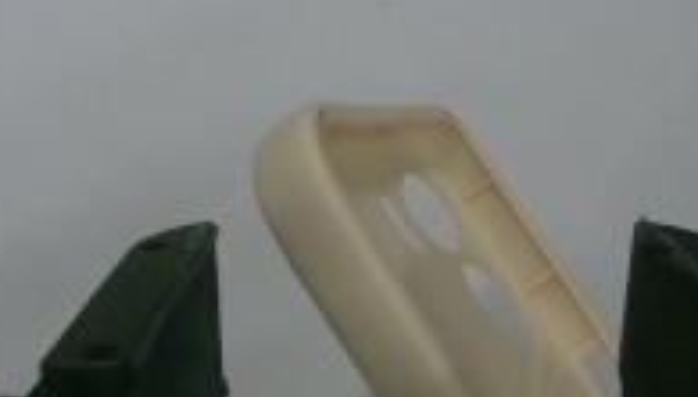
* **additional distance point (603, 191) beyond point (19, 380):** 7 cm
* **point (23, 169) to point (420, 66) dist:** 15 cm
* **point (23, 169) distance from lens:** 25 cm
